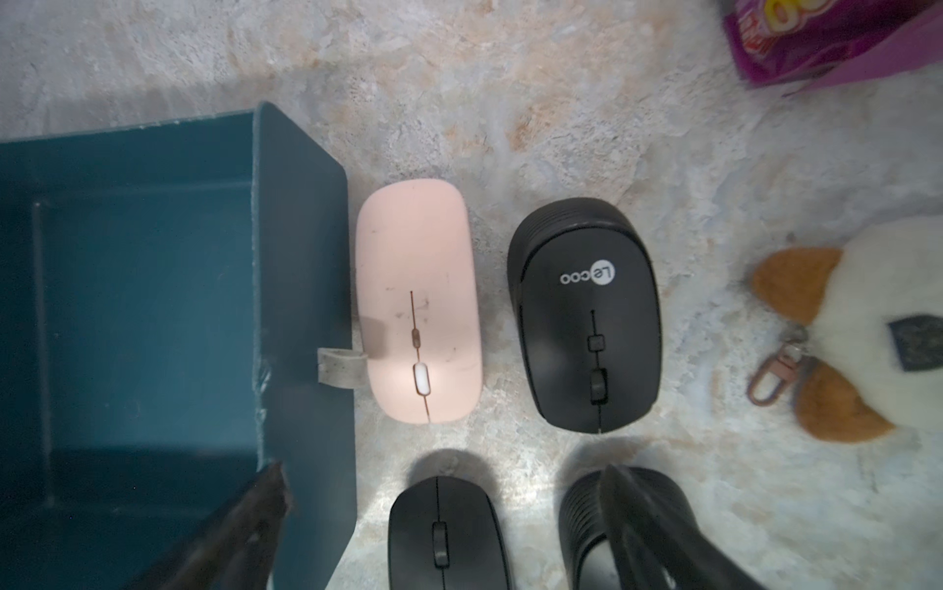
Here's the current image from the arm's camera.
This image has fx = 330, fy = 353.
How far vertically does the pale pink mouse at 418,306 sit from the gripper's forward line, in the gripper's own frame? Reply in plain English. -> Moving 0.7 in up aligns it.
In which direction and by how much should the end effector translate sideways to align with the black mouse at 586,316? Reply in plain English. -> Something like 2.2 in right.
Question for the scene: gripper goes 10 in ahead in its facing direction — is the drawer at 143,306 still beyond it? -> No
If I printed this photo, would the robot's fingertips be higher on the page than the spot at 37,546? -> Yes.
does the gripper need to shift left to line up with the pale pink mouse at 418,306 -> Yes
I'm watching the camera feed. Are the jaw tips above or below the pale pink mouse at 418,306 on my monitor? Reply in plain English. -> The jaw tips appear below the pale pink mouse at 418,306 in the image.
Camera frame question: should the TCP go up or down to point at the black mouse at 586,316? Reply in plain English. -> The answer is up.
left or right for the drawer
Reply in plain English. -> Confirmed: left.
